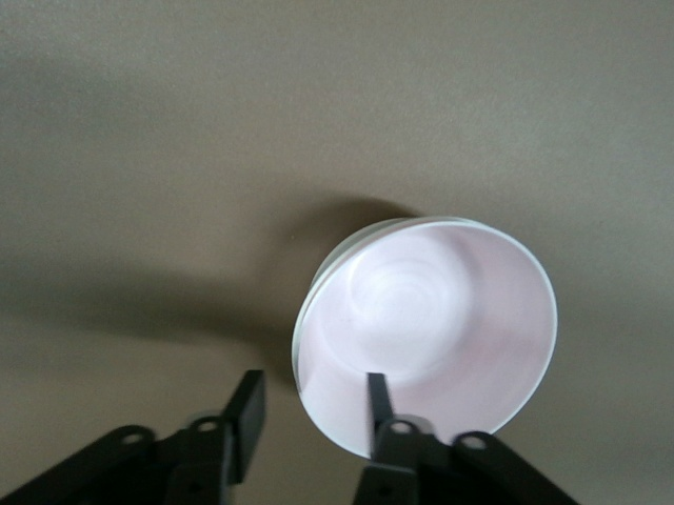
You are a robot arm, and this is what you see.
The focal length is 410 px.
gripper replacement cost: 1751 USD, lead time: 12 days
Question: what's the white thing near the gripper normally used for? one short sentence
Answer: It is normally used for holding food or drink.

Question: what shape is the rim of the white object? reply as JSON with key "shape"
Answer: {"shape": "round"}

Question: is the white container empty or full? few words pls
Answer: Empty

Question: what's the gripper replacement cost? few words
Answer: 1751 USD

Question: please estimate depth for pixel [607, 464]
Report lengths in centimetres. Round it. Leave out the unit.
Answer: 28

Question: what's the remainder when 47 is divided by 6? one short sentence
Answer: The remainder is 5.

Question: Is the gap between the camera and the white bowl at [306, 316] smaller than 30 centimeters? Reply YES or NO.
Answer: YES

